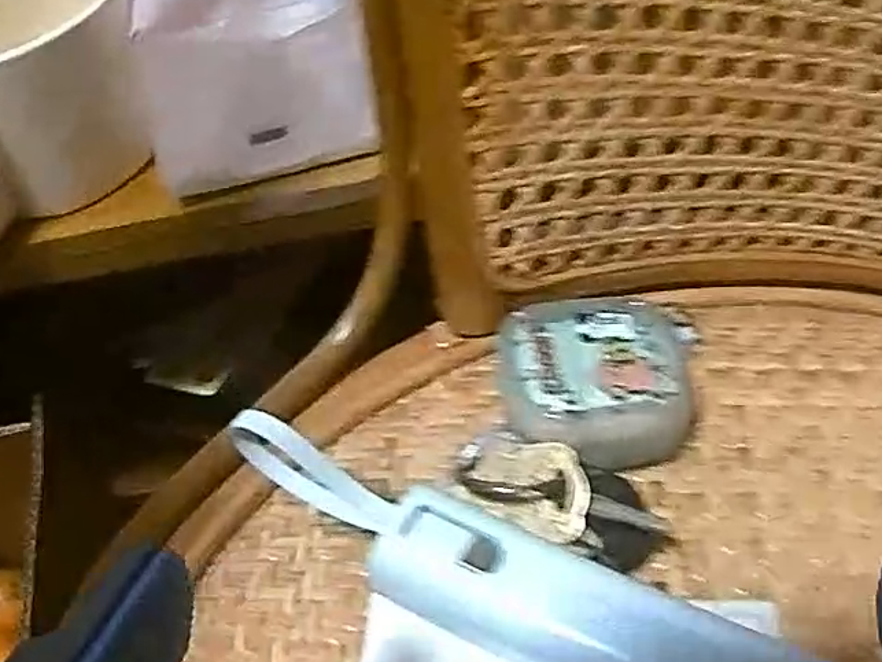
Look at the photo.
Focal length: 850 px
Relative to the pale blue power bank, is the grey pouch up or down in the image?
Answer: up
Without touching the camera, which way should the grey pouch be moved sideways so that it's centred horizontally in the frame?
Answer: left
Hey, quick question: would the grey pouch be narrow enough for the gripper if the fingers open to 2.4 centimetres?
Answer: No
